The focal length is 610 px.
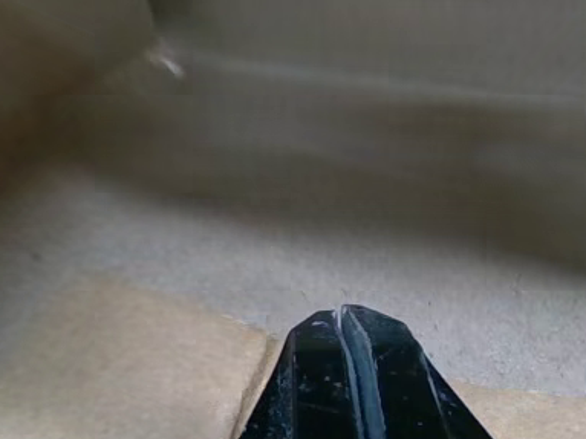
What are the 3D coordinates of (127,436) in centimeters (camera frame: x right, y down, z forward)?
(-3.7, 4.9, 13.1)

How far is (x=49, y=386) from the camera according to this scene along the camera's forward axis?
144 millimetres

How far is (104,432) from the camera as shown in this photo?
0.132 meters

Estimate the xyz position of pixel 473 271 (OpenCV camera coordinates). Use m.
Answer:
(0.053, 0.016, 0.178)

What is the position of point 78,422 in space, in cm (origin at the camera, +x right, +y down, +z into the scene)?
(-4.9, 4.7, 13.5)

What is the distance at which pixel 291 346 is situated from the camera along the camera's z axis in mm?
83

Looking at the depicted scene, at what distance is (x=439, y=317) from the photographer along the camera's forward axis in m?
0.164

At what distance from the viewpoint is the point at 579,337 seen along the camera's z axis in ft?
0.510

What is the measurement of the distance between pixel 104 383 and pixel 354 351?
3.51 inches

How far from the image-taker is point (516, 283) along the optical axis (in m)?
0.173

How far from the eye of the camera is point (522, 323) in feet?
0.526

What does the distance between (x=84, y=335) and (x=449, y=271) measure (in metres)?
0.105

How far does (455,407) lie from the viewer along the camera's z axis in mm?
70

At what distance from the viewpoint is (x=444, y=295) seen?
0.559 ft
